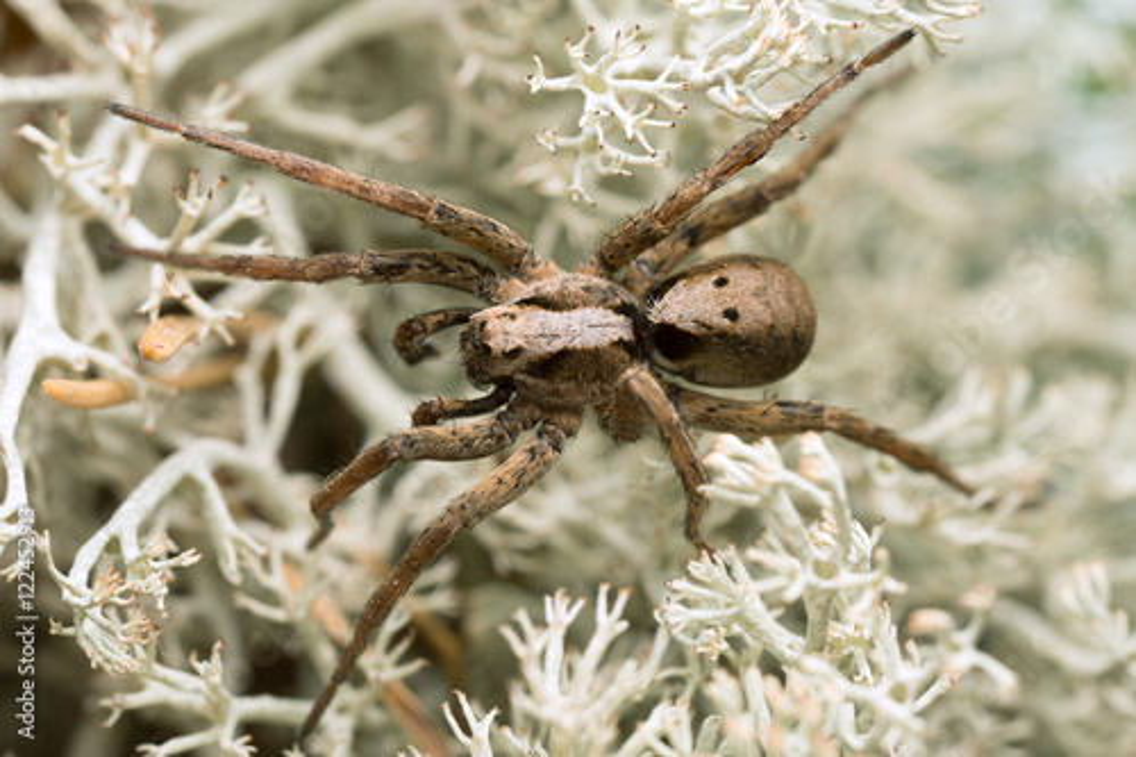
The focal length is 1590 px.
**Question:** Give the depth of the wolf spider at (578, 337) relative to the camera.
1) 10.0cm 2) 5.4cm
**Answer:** 2)

